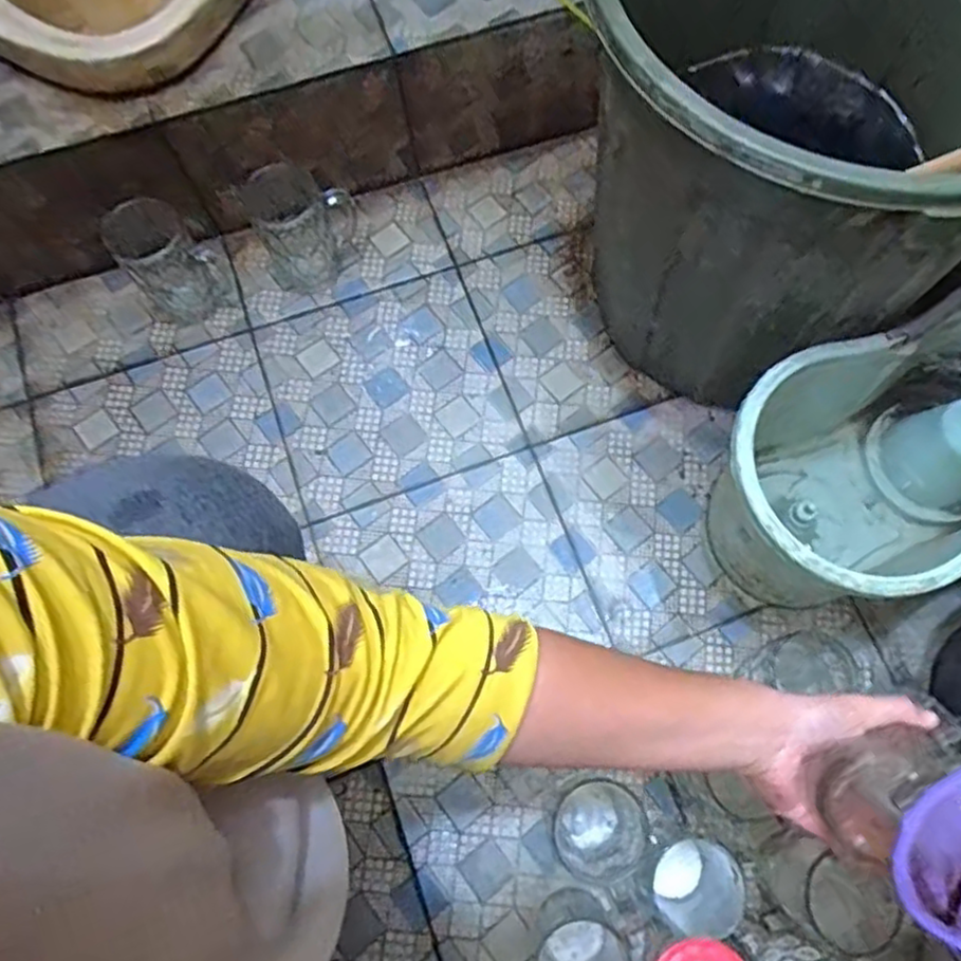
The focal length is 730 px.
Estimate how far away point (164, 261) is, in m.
0.765
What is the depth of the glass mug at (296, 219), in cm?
83.2
